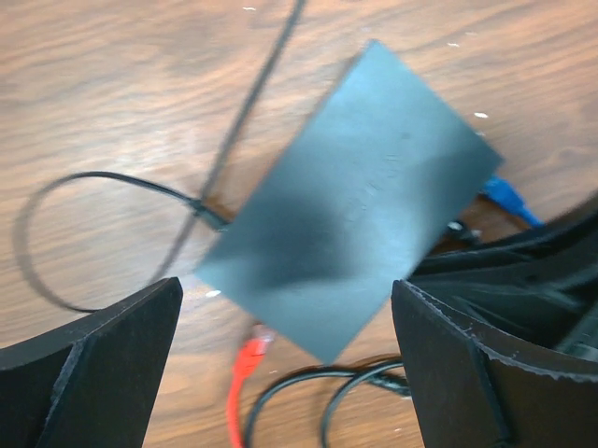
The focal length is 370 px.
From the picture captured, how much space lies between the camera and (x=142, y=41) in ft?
0.650

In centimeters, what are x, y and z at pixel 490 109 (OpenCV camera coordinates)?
(11.2, -7.1, 21.9)

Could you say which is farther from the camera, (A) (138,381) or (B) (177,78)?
(B) (177,78)

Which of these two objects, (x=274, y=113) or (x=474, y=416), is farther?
(x=274, y=113)

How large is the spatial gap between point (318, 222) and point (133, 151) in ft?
0.377

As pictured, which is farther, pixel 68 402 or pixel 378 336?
pixel 378 336

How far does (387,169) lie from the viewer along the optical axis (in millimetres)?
197

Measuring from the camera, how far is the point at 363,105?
0.620 ft

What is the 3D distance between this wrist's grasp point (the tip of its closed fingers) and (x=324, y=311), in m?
0.070

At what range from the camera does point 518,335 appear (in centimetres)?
17.6

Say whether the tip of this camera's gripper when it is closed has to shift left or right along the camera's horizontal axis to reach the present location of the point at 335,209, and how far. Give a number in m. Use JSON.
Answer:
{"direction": "right", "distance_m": 0.025}

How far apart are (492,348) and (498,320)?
10.9 centimetres

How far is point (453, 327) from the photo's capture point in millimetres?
100

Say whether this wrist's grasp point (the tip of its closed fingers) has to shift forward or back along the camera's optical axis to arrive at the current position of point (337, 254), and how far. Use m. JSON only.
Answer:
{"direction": "forward", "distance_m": 0.056}

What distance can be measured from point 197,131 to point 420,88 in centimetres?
12.6

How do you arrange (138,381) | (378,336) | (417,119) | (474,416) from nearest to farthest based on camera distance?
(474,416) < (138,381) < (417,119) < (378,336)

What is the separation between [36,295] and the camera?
0.731ft

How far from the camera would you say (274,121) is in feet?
0.695

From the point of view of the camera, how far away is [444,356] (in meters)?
0.090

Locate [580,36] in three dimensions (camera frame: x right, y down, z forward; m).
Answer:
(0.164, -0.113, 0.215)

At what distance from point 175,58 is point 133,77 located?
2.6cm

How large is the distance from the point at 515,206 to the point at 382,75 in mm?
113

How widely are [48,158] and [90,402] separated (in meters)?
0.177

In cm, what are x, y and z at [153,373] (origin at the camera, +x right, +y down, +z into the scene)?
(-5.0, 4.9, 12.0)

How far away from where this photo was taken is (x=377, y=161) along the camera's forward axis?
0.195 meters

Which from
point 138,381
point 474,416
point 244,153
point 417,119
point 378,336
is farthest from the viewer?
point 378,336

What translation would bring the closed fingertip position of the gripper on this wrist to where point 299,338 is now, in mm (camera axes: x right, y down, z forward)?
(5, 41, 65)
